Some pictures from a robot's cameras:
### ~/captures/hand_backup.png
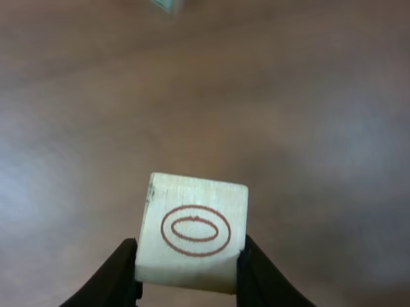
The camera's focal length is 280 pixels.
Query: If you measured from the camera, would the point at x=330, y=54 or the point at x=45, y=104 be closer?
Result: The point at x=45, y=104.
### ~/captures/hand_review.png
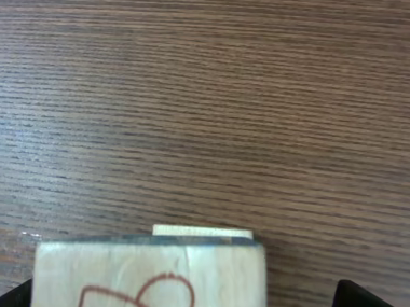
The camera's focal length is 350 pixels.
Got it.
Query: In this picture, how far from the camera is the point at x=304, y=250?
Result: 12.8 centimeters.
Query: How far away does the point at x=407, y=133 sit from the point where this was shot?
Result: 13.5 centimeters.
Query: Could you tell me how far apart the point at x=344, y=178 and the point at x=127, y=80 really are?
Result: 9.5 centimeters.
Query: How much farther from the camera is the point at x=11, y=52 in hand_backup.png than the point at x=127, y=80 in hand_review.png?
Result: 3.9 centimeters.
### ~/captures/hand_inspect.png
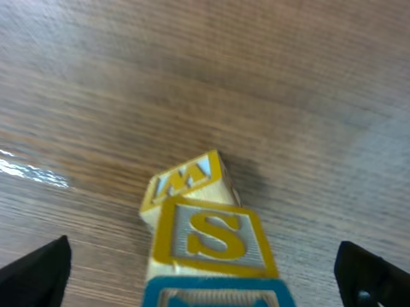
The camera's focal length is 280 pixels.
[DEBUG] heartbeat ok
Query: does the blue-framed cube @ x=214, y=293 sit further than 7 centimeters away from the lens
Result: No.
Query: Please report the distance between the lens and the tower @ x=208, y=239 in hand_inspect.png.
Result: 7.0 centimeters.
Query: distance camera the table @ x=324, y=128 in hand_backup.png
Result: 21.6 centimeters.
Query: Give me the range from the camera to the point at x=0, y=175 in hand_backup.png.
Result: 18.2 centimeters.
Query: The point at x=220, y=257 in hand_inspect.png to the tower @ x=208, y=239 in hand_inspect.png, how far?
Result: 0.6 centimeters.
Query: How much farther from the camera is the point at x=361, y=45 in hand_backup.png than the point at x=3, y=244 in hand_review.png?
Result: 8.7 centimeters.
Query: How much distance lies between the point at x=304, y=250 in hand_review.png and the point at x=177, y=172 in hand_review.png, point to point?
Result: 5.6 centimeters.
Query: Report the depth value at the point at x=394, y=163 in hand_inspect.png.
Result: 11.6 centimeters.
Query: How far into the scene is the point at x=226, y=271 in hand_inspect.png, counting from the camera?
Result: 6.2 centimeters.
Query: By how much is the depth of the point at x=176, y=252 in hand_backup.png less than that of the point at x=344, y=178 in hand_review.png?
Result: 4.4 centimeters.
